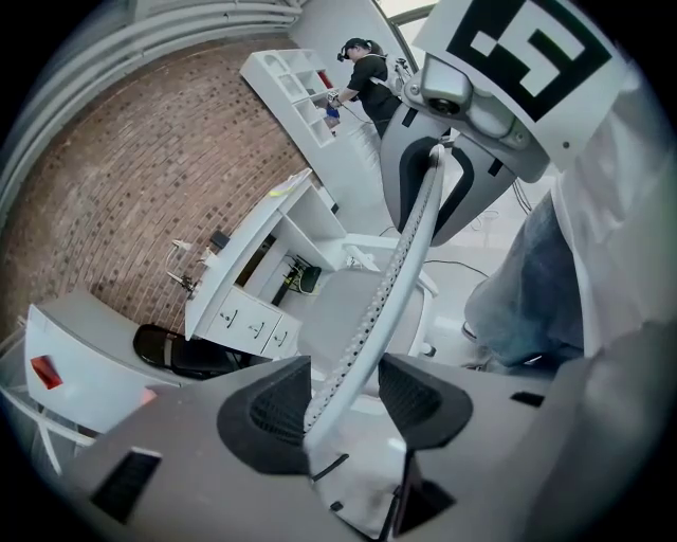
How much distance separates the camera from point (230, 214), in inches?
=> Seen from the camera, point (230, 214) lies at a depth of 43.3 in.
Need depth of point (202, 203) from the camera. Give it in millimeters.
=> In this image, the depth of point (202, 203) is roughly 922 mm.
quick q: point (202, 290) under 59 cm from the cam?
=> No
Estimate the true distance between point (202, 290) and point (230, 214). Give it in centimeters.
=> Point (202, 290) and point (230, 214) are 66.2 cm apart.
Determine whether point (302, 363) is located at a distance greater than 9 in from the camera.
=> No
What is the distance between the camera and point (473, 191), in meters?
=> Point (473, 191) has a depth from the camera of 0.083 m.
